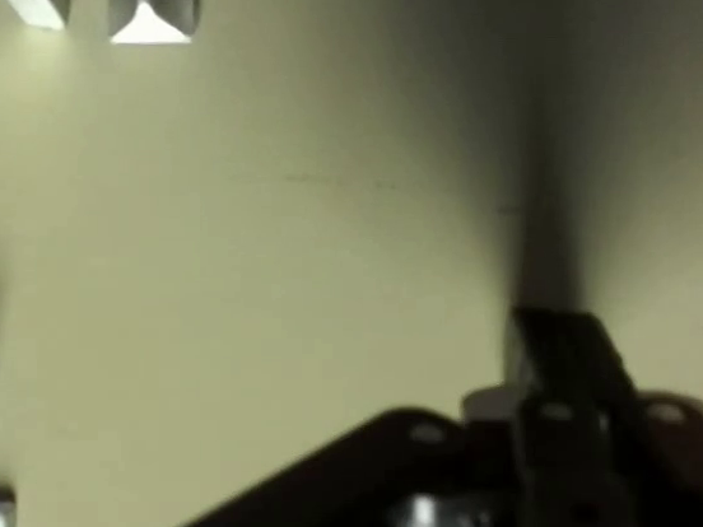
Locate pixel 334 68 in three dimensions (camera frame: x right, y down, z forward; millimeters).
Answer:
(-4, -41, 196)

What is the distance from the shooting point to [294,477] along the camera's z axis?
10.9 centimetres

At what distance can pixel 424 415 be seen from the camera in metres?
0.122

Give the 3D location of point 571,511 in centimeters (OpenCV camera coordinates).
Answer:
(2.3, 2.6, 9.6)

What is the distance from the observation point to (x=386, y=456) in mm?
114

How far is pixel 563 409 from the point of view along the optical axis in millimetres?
126

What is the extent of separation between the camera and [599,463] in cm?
10.9

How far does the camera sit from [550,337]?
0.501 feet

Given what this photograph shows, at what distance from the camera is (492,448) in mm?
125

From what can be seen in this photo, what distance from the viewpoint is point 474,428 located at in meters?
0.130

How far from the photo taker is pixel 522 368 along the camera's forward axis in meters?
0.150

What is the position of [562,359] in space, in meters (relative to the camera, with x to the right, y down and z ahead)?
(0.033, 0.015, 0.144)
